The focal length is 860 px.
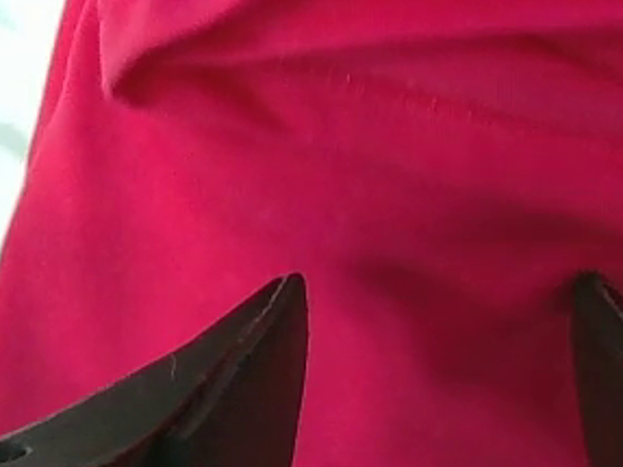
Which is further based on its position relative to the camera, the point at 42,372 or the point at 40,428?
the point at 42,372

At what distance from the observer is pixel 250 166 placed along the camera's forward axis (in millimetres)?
160

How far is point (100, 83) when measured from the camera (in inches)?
6.48

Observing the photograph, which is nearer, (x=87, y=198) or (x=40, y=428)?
(x=40, y=428)

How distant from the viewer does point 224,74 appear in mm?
151

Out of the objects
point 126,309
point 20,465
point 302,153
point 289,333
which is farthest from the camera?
point 126,309

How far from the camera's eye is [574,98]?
13.4cm

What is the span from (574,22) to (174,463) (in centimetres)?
8.7

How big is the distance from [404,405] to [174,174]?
0.07m

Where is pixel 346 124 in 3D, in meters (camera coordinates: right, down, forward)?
(0.006, -0.019, 0.150)

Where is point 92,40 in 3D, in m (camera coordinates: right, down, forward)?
(-0.040, -0.036, 0.164)

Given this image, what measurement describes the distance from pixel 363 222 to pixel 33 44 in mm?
81

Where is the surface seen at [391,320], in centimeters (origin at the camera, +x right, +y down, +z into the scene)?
(1.6, 1.7, 16.8)

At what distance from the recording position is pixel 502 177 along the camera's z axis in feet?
0.47

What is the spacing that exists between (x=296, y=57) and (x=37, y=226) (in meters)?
0.07

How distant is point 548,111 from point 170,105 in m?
0.07

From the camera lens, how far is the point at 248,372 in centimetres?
10.6

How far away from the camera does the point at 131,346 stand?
184 mm

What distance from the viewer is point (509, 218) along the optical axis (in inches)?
5.89

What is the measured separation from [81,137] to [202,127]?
0.084 ft

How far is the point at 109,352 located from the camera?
185mm

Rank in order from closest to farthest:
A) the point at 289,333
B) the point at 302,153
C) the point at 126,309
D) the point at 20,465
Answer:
the point at 20,465
the point at 289,333
the point at 302,153
the point at 126,309

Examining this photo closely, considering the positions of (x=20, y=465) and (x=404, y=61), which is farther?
(x=404, y=61)
